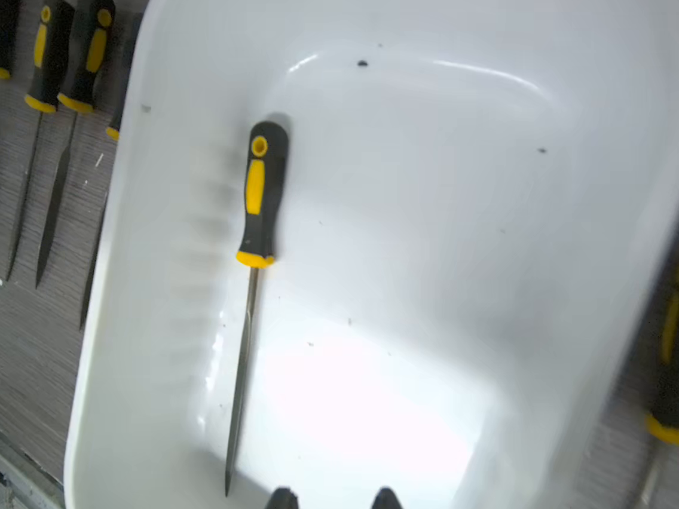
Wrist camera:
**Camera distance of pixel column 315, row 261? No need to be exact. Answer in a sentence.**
Pixel column 315, row 261 has a depth from the camera of 18cm.

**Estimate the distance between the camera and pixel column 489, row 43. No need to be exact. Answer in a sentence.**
Judging by eye, pixel column 489, row 43 is 13cm from the camera.

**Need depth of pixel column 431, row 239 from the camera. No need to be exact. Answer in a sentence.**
In camera coordinates, pixel column 431, row 239 has a depth of 16cm.

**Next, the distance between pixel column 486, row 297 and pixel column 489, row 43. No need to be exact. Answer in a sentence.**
From pixel column 486, row 297 to pixel column 489, row 43 it is 8cm.

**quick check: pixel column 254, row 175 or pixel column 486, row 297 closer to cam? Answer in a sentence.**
Between pixel column 254, row 175 and pixel column 486, row 297, the one more in the foreground is pixel column 486, row 297.

